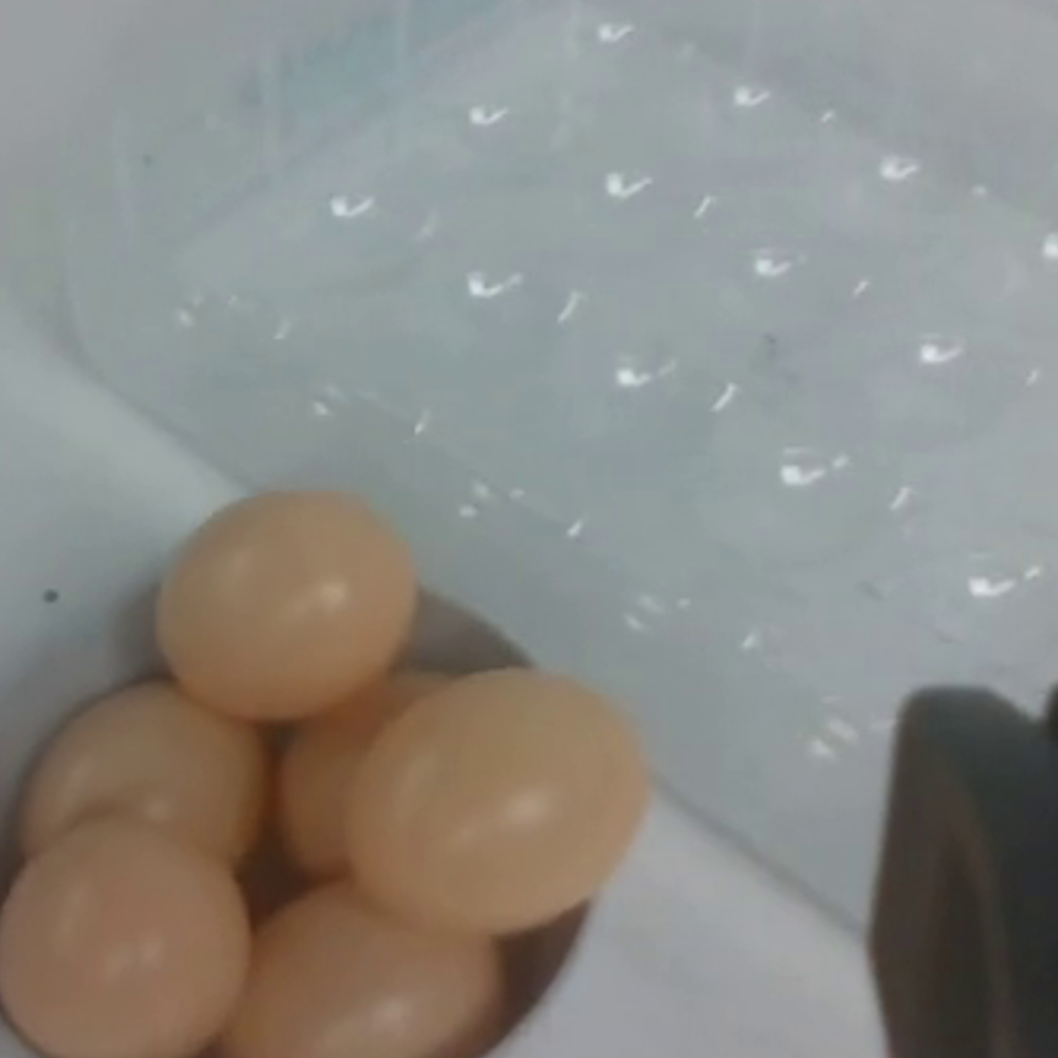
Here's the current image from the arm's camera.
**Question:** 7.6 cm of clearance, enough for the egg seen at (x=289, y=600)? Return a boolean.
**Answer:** True

